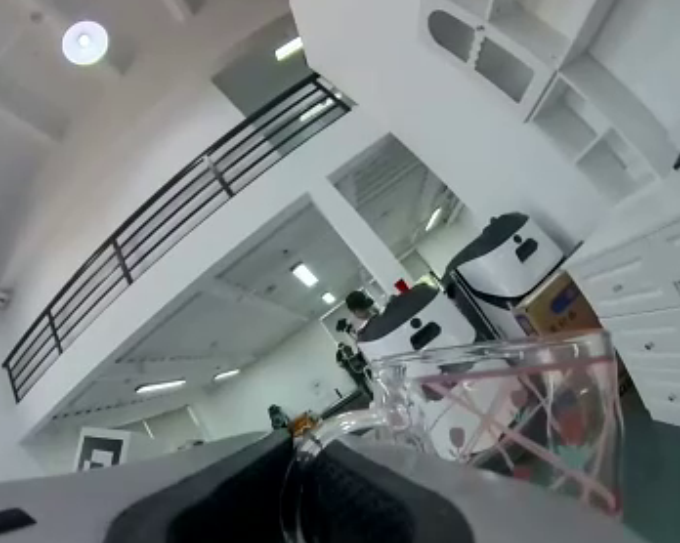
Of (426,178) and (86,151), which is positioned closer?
(86,151)

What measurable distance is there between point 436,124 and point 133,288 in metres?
3.156

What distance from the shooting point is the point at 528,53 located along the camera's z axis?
2.845 ft

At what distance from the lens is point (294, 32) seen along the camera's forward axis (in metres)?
3.529

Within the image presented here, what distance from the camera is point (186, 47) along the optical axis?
3.181 metres

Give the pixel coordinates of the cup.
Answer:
[520,417]

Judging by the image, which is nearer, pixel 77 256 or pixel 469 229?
pixel 77 256

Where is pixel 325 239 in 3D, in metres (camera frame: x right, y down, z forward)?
(-0.202, -0.457, 4.171)

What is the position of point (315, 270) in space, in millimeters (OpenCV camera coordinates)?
(-401, -18, 4898)

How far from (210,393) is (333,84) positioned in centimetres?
619.0

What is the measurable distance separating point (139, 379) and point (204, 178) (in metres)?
3.208

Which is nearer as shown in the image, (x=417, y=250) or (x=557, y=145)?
(x=557, y=145)

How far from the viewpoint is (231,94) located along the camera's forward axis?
3.522m

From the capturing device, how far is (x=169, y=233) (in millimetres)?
2870

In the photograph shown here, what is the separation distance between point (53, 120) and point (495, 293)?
218.51 inches

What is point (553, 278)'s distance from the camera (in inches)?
48.81

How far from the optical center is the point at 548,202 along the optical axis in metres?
1.599

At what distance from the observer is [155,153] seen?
3.170 metres
